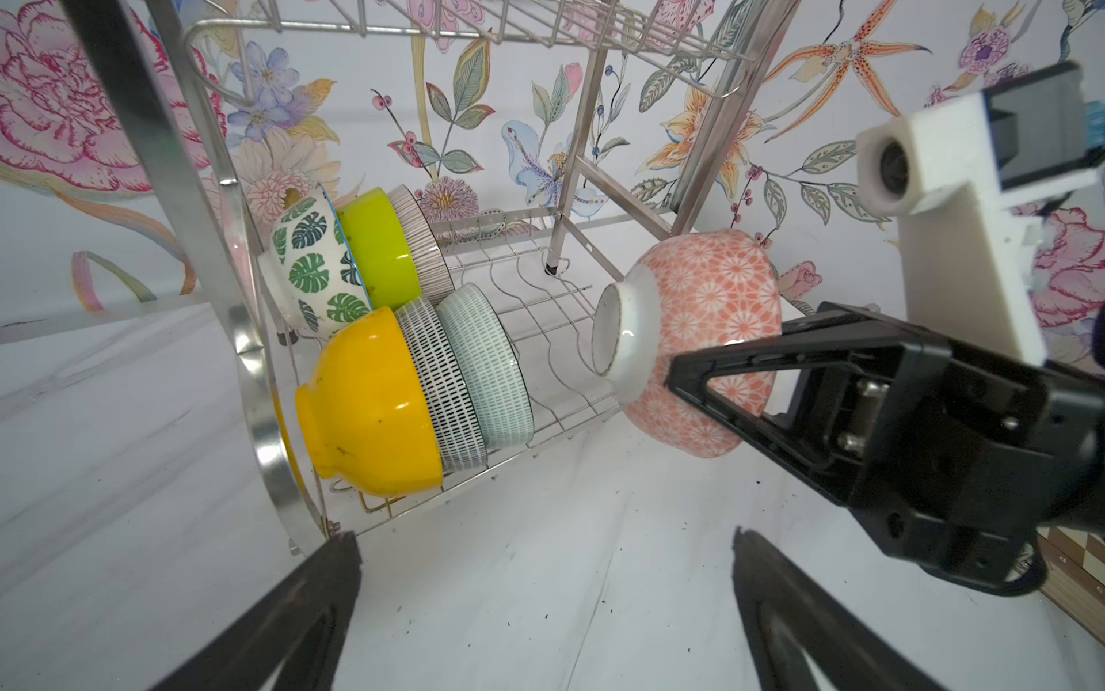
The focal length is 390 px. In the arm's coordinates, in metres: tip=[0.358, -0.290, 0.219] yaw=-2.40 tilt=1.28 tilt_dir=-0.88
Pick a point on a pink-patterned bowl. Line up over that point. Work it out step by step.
Pink-patterned bowl: at (705, 300)
Where the gripper would land: (484, 688)
Offset right in the image ≈ 0.070 m
Offset up in the image ≈ 0.099 m
Image right, in the arm's axes = (cos(yaw), sin(yaw)) = (cos(-2.40), sin(-2.40)) = (-0.737, -0.675)
Image up, in the arm's axes = (-sin(yaw), cos(yaw)) = (0.675, -0.737)
Move = offset right × image right + offset up × image up = 0.070 × (-0.737, -0.675) + 0.099 × (0.675, -0.737) = (0.015, -0.120) m
New position = tip + move = (0.358, -0.290) + (0.015, -0.120) = (0.373, -0.410) m
Length of the move = √(0.015² + (-0.120)²) = 0.121 m
Already lined up (within 0.02 m)? 0.121 ≥ 0.02, so no
